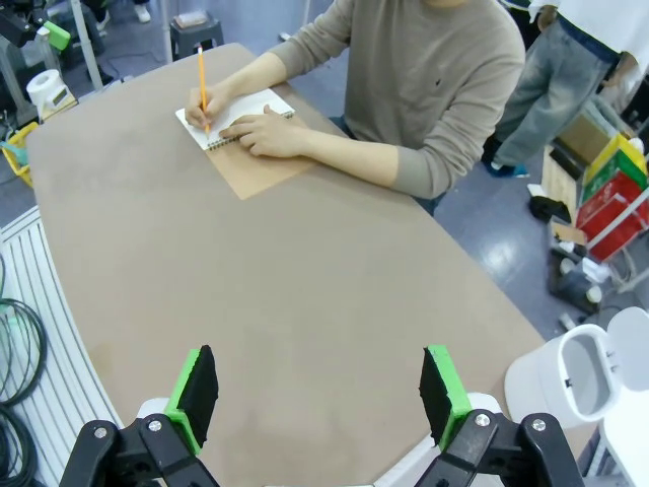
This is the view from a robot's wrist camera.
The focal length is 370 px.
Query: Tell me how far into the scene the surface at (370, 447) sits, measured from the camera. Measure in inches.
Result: It's 17.2 inches away.
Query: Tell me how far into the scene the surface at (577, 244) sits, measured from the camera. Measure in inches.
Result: It's 69.7 inches away.
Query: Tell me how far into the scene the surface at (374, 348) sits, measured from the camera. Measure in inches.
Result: It's 20.1 inches away.
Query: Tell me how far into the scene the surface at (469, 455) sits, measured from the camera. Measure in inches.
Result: It's 3.0 inches away.
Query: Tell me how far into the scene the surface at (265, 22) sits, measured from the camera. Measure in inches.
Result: It's 99.5 inches away.
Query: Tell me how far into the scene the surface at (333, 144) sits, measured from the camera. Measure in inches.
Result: It's 24.9 inches away.
